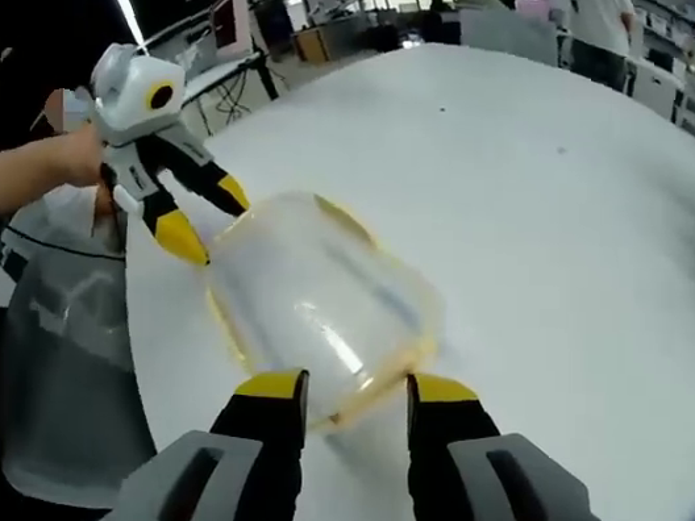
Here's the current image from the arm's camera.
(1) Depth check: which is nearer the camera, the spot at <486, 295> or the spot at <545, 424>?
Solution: the spot at <545, 424>
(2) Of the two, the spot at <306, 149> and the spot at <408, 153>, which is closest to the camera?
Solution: the spot at <408, 153>
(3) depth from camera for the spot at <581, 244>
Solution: 8.2 inches
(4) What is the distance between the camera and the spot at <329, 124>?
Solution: 18.5 inches
